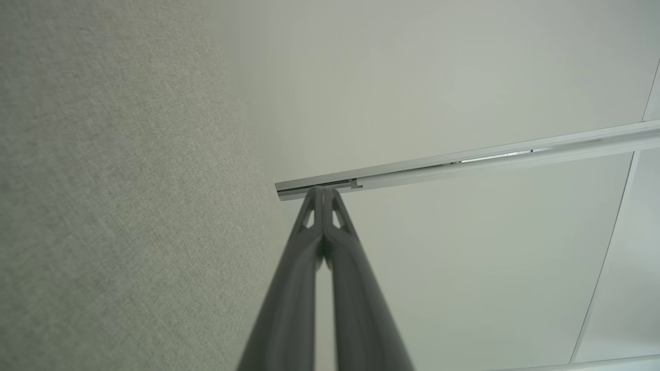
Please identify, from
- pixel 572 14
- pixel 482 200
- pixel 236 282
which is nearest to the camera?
pixel 236 282

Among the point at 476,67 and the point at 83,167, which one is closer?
the point at 83,167

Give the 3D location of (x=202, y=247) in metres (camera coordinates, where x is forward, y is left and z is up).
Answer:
(0.222, 0.112, -0.063)

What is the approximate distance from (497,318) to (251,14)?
4.098 ft

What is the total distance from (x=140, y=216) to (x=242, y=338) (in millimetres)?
165

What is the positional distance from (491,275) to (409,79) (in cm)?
75.3

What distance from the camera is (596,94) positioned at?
0.63 meters

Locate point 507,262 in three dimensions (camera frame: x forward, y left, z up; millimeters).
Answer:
(869, -611, -299)

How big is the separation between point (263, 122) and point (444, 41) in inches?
19.47

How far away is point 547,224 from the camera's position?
0.80 m

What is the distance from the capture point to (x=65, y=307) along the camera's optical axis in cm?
11.8

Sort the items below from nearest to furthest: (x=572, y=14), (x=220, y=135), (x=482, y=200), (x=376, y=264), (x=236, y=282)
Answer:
(x=236, y=282) → (x=220, y=135) → (x=572, y=14) → (x=482, y=200) → (x=376, y=264)

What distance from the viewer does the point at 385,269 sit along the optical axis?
919 mm

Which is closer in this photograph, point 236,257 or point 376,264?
point 236,257

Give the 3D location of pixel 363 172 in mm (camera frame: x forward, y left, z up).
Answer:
(749, -96, 11)

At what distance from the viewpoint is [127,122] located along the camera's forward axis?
0.17 m

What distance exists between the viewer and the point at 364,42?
1.976ft

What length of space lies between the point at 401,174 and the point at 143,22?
672 millimetres

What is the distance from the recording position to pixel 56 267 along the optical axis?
4.65 inches

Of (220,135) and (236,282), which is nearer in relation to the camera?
(236,282)

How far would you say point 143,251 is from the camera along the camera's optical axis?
0.17 metres

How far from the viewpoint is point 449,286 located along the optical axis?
932mm

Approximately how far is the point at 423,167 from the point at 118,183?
0.71 m
